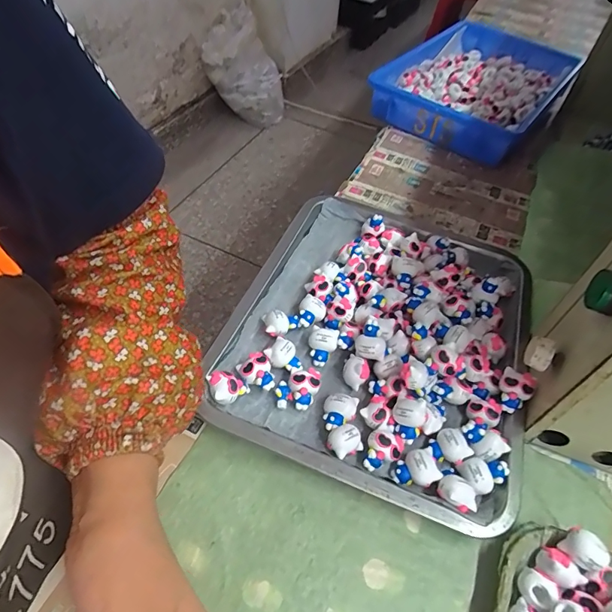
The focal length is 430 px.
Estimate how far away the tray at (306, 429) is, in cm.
39.6
